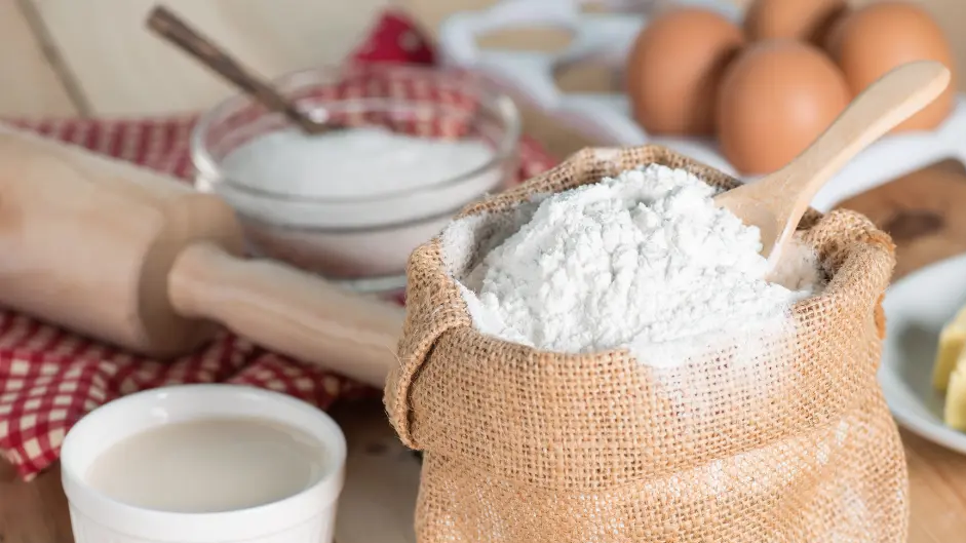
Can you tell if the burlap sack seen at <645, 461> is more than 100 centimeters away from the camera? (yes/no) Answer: No
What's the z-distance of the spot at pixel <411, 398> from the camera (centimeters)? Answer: 56.0 centimeters
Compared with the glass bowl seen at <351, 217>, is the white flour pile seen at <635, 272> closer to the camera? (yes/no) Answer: Yes
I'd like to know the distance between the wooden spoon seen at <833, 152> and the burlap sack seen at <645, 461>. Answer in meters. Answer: 0.109 meters
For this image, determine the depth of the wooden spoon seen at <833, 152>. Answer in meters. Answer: 0.584 meters
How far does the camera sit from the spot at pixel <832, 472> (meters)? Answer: 0.583 meters
